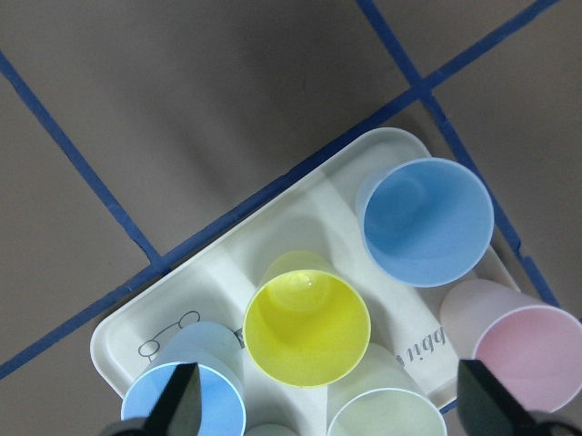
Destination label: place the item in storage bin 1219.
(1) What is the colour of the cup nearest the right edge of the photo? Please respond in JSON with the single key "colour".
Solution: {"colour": "pink"}
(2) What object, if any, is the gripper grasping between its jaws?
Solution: Nothing
(3) What's the range from the camera to the cream tray seen at [119, 337]? Use millimetres. Roughly is fine. Just the number.
Solution: 336
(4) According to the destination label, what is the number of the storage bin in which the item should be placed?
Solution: Bin 1219
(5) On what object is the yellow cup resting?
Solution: A white tray
(6) is the pink cup seen at [517, 349] closer than 200 mm to the camera
Write 1 for yes and 0 for no.
Solution: 0
(7) Does the camera see the spot at [217, 367] at a greater distance than the spot at [336, 161]? Write 1 for yes and 0 for no.
Solution: 0
